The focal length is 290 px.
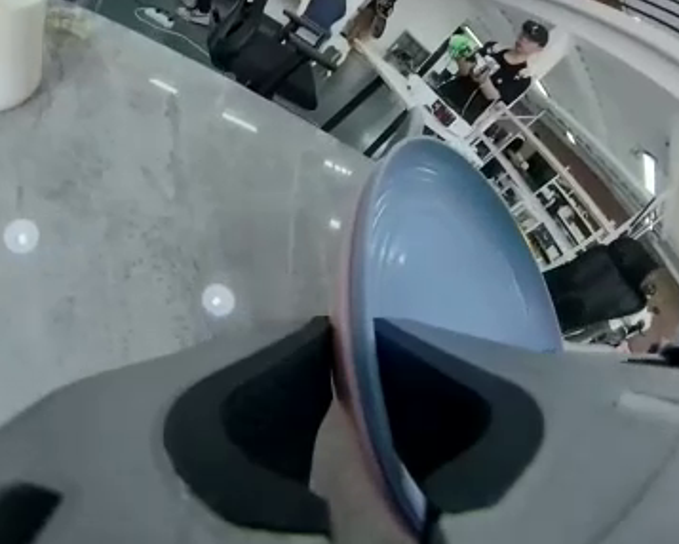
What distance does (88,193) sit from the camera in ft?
0.567

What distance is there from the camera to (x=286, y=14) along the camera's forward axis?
1087mm

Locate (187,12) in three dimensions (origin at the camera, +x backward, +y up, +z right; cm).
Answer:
(-150.6, 197.3, -129.3)

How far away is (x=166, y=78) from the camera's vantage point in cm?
25.9

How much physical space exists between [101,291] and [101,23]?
0.355 m

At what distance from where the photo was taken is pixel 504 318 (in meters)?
0.195

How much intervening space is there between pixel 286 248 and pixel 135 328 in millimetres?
150

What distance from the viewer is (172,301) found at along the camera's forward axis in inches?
7.65

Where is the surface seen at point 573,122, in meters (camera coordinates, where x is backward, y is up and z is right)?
(-2.170, 1.363, 2.467)

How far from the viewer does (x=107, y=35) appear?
0.214 metres

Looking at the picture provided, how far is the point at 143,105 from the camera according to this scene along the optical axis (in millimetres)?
228

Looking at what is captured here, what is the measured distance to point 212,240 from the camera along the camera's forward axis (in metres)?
0.233

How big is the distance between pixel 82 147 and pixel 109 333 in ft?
0.504

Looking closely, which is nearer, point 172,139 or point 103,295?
point 103,295

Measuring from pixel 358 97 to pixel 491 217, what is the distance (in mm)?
1425

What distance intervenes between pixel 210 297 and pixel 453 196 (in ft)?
0.631

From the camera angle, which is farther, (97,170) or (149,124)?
(149,124)

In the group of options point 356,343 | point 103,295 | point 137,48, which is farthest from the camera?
point 137,48

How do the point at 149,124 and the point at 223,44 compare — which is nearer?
the point at 149,124

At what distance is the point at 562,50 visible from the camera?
2085mm

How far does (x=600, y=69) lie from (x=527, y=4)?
1377 millimetres

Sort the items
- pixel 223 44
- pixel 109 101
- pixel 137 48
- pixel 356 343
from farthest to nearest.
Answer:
pixel 223 44
pixel 137 48
pixel 109 101
pixel 356 343

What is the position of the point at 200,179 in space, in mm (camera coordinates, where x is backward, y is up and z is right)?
(-246, 81, -133)
